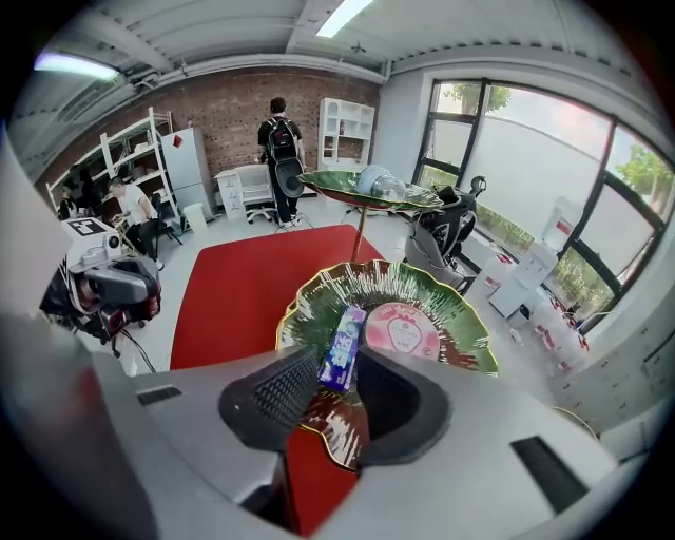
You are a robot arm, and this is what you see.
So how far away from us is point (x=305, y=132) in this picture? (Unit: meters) 2.457 m.
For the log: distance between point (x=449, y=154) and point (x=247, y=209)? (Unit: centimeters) 349.2 cm.
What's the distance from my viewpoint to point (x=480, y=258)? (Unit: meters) 1.712 m.
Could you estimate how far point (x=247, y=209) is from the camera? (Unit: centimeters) 240.2 cm.
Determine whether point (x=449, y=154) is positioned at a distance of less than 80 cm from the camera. No.
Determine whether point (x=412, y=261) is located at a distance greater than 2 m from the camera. No.
